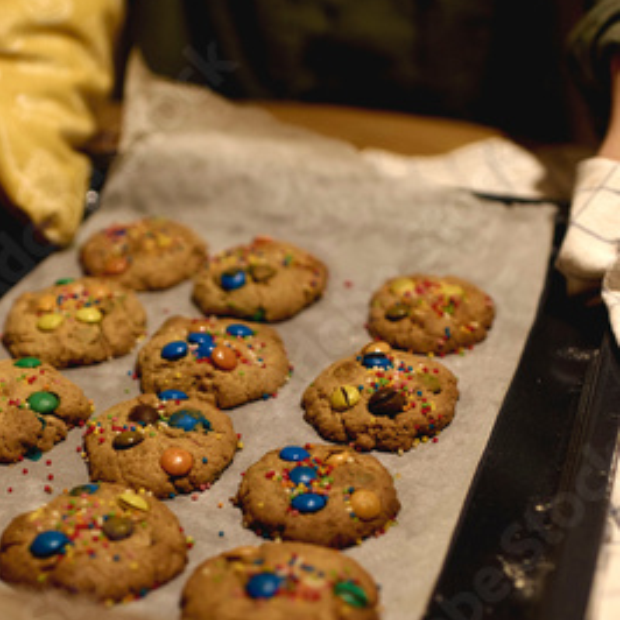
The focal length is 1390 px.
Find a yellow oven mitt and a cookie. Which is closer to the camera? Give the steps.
Yellow oven mitt: pixel (12, 89), depth ≈ 80.8 cm
Cookie: pixel (285, 595), depth ≈ 60.1 cm
Compare the depths: 60.1 < 80.8
Answer: cookie
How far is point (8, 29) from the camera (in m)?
0.81
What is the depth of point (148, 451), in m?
0.69
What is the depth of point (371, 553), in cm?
64.6
